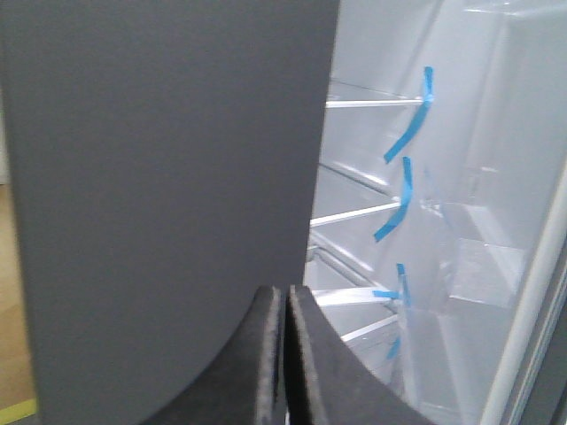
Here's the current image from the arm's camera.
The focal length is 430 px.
Of the spot at [189, 268] and the spot at [165, 80], nearest the camera position is the spot at [165, 80].
The range from the camera to the spot at [329, 409] is 0.06m.
By my estimate, the spot at [331, 34] is 0.44m from the camera.
The range from the camera to the spot at [93, 230] is 0.40m.
